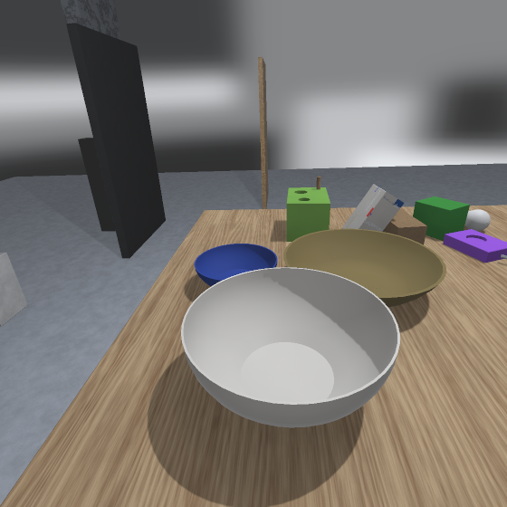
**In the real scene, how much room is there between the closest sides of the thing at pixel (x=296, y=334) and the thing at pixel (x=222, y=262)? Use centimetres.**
Around 3.9 cm

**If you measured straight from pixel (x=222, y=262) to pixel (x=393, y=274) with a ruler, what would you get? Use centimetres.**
Around 20.1 cm

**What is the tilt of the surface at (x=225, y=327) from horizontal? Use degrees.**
Around 49°

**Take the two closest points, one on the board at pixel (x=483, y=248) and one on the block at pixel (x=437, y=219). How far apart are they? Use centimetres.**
Around 0.6 cm

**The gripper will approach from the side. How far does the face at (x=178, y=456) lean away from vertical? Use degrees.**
Around 90°

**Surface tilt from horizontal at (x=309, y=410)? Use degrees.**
Around 86°

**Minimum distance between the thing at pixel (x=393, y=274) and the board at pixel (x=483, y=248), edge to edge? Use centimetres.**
Around 9.7 cm

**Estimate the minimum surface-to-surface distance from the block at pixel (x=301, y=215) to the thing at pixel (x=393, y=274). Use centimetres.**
Around 4.5 cm

